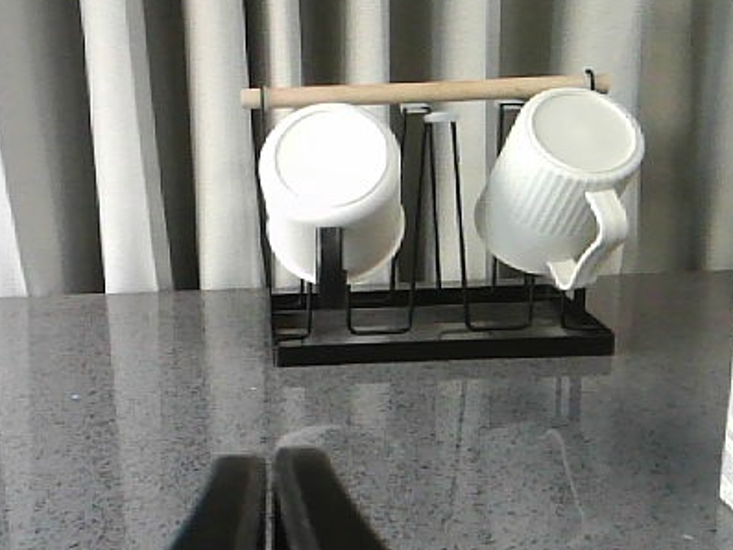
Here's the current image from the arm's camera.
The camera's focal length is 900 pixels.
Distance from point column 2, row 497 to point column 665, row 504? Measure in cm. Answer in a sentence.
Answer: The real-world distance between point column 665, row 504 and point column 2, row 497 is approximately 30.9 centimetres.
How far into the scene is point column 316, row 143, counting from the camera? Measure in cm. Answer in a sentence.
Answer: Looking through the camera, point column 316, row 143 is about 55.2 centimetres away.
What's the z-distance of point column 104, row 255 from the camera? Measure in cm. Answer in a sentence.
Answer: The depth of point column 104, row 255 is 77.2 centimetres.
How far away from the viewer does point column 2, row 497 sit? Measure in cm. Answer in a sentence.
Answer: From the lens, point column 2, row 497 is about 42.3 centimetres away.
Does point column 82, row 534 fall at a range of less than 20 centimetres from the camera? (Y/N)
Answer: N
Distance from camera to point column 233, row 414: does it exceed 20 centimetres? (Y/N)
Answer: Y
